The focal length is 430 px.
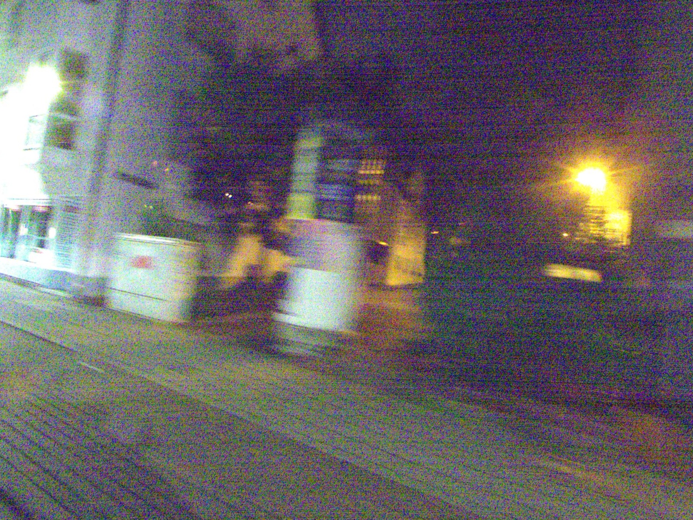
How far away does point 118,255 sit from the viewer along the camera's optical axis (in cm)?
931

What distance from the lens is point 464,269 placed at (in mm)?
5512

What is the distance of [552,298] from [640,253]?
20.0 feet

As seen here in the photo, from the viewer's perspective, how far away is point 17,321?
6.88 m

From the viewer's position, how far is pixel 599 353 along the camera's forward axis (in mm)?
4450

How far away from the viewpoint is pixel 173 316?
8.42 metres

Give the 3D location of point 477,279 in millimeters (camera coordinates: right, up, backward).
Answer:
(1619, -239, -5329)

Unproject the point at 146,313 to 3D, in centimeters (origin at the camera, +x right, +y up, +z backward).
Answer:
(-409, -105, -857)

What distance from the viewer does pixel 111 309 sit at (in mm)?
9187

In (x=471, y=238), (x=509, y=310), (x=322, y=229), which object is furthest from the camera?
(x=322, y=229)

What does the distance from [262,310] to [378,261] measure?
17213 mm

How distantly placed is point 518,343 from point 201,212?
9.78 m

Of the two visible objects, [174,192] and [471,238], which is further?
[174,192]

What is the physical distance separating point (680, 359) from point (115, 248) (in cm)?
1087

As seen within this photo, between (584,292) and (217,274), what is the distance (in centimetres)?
1074

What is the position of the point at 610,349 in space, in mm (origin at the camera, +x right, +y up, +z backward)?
(2668, -867, -4374)

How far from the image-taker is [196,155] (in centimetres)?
1226

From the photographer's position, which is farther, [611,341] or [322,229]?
[322,229]

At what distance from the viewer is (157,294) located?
8439 millimetres

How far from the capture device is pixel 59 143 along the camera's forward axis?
11723 mm

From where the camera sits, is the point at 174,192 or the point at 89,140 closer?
the point at 89,140

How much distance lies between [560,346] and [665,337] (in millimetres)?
2815

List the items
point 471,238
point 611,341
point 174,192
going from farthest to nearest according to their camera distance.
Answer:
point 174,192 → point 471,238 → point 611,341
